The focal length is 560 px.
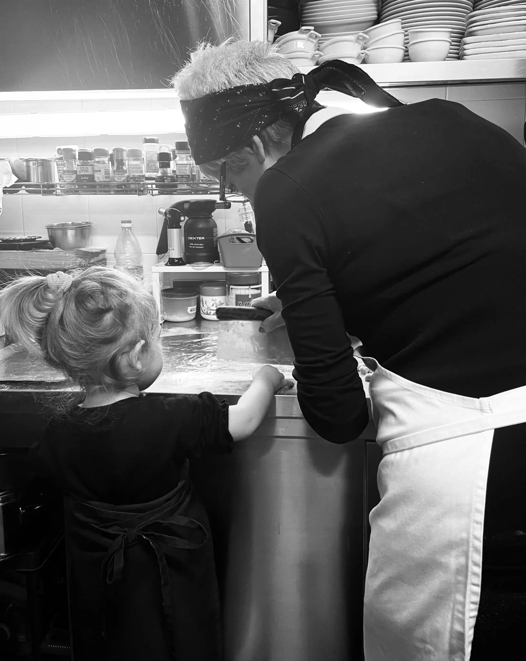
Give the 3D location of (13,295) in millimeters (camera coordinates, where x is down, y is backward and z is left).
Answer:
(-62, -986, 440)

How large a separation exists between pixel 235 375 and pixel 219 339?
11 cm

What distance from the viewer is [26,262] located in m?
1.70

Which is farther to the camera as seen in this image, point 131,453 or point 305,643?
point 305,643

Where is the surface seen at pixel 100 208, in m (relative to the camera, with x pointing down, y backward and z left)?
(-0.44, -2.02, 0.59)

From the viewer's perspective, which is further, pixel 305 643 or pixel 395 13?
pixel 395 13

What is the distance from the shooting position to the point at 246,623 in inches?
49.1

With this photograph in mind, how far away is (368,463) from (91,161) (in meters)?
1.19

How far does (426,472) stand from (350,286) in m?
0.27

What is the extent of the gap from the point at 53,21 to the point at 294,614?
1.58 metres

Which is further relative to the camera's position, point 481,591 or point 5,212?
point 5,212

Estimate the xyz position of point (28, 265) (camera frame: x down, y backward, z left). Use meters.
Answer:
(-0.20, -1.70, 0.71)

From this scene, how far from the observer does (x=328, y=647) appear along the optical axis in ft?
4.03

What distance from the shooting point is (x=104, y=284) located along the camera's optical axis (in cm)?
97

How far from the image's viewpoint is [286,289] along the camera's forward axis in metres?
0.76

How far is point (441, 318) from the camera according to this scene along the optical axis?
0.74 metres

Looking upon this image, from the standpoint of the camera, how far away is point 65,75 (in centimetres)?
148

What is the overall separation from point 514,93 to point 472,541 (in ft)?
5.50

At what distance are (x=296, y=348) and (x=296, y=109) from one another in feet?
1.18

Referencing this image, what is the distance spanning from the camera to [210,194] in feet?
5.62

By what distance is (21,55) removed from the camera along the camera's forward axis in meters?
1.49

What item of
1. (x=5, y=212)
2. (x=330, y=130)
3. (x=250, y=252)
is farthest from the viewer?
(x=5, y=212)

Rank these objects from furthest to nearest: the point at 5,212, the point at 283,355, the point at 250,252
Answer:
the point at 5,212 → the point at 250,252 → the point at 283,355
